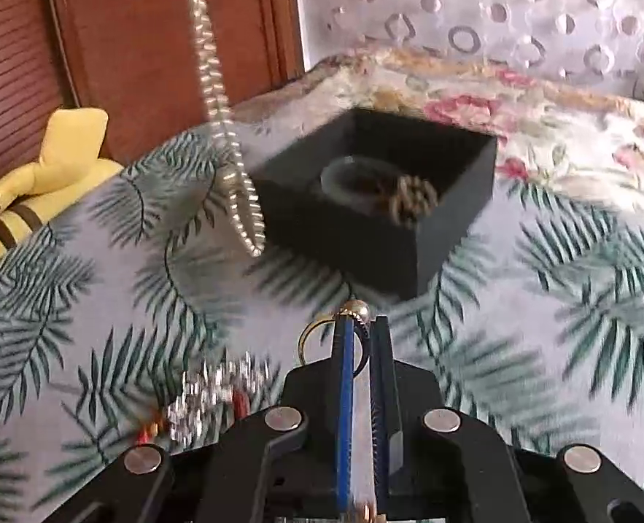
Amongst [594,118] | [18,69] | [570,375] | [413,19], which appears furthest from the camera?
[413,19]

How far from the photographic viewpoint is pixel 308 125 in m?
1.044

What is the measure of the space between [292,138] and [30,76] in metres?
0.695

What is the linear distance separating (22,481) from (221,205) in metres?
0.266

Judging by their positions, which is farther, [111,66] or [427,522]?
[111,66]

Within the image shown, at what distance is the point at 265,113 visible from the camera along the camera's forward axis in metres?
1.063

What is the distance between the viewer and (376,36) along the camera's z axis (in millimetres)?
2076

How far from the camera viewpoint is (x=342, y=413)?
0.085 m

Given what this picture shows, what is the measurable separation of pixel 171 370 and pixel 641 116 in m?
1.334

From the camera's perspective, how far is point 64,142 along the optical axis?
1.965 ft

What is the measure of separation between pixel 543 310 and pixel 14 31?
991 mm

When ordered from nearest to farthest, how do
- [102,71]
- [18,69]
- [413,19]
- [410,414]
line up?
1. [410,414]
2. [18,69]
3. [102,71]
4. [413,19]

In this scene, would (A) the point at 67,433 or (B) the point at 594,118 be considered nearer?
(A) the point at 67,433

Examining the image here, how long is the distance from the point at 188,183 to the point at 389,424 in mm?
374

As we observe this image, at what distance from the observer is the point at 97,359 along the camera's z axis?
25.8cm

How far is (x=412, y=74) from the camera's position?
1295 millimetres

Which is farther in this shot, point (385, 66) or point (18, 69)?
point (385, 66)

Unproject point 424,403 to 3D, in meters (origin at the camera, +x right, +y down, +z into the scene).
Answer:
(0.020, 0.029, 0.086)

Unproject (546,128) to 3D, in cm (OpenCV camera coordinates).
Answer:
(56.7, -33.0, 100.0)

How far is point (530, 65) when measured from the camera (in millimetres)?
1776

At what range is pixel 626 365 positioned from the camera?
0.201 meters

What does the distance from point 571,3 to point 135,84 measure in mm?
1758

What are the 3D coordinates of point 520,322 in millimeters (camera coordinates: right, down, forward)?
(113, 37, 239)
